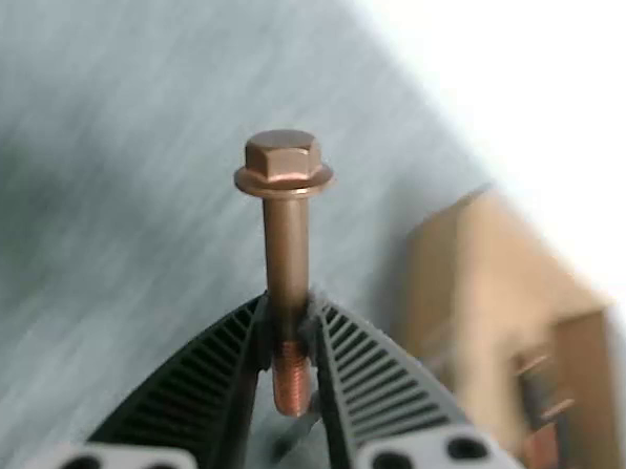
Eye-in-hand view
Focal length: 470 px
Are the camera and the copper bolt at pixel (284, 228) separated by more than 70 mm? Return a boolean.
true
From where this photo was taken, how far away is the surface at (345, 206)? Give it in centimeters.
30.5 cm
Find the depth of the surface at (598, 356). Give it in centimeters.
33.6 cm
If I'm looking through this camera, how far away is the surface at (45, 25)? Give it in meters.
0.230 m
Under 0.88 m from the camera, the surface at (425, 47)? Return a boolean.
true
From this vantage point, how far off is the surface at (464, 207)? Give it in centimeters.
30.3 cm
